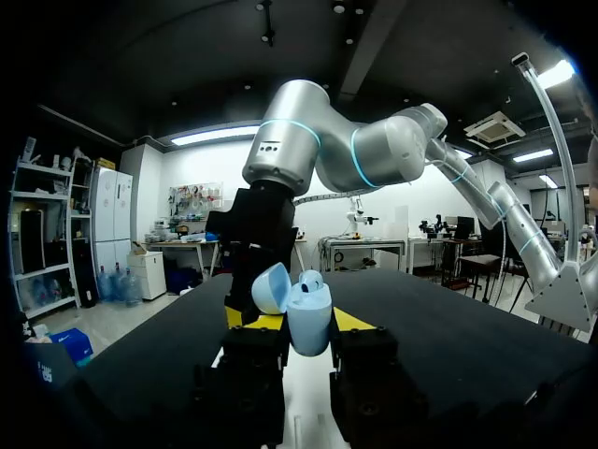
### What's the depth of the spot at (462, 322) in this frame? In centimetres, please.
I'd estimate 25.4 centimetres.

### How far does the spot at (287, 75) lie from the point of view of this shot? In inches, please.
Estimated at 87.1 inches.

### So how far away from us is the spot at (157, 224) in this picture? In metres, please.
2.667 metres, roughly.

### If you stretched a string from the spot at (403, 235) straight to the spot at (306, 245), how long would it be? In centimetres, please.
The distance is about 147.9 centimetres.

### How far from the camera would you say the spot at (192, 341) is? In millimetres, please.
225 millimetres from the camera.

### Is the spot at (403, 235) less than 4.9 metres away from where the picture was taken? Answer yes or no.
yes

